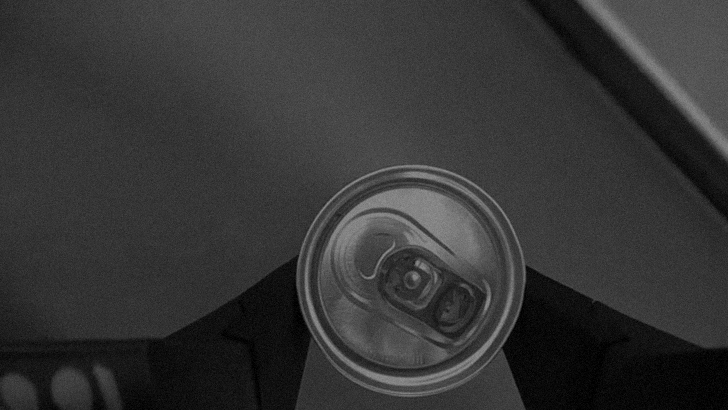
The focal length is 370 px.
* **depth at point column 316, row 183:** 273 millimeters.
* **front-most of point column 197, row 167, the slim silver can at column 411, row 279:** The slim silver can at column 411, row 279.
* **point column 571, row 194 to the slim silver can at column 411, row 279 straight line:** 233 millimeters.
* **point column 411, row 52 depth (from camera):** 276 millimeters.
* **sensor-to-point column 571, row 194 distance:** 273 millimeters.
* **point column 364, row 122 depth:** 274 millimeters.
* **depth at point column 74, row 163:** 273 millimeters.
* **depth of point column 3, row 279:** 270 millimeters.
